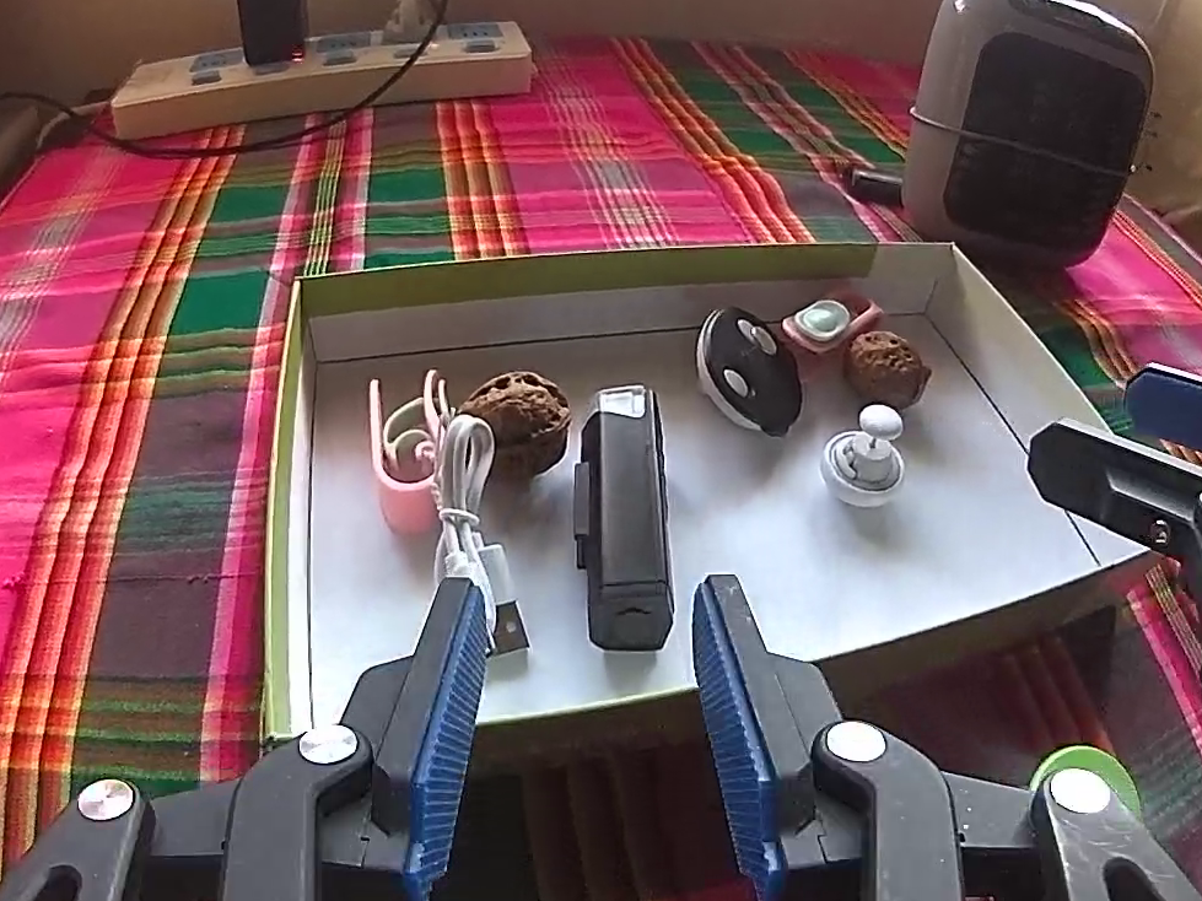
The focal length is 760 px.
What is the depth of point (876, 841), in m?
0.061
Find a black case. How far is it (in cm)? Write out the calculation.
Position in the image: (625, 519)
Endpoints: (574, 522), (667, 517)
Apparent size = √((667 − 574)² + (522 − 517)²) = 93 px
Actual size ≈ 2.3 cm
Distance = focal length × actual size ÷ apparent size = 760 × 2.3 ÷ 93 = 18.8 cm
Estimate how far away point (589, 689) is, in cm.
17.2
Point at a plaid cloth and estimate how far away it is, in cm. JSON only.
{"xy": [97, 556], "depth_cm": 18.5}
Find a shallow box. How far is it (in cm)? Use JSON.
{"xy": [1018, 335], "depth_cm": 24.0}
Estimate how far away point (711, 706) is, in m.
0.100
